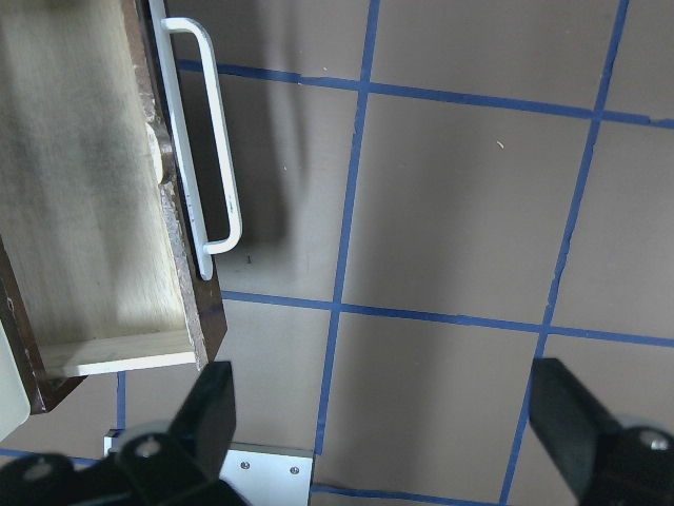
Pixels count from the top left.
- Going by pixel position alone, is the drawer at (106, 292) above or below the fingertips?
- Above.
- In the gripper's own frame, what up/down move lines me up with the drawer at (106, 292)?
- Down by 4.9 centimetres.
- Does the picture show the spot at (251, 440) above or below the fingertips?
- Below.
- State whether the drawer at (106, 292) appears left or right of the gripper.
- Left.
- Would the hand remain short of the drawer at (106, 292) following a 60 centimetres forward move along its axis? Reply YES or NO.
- NO.
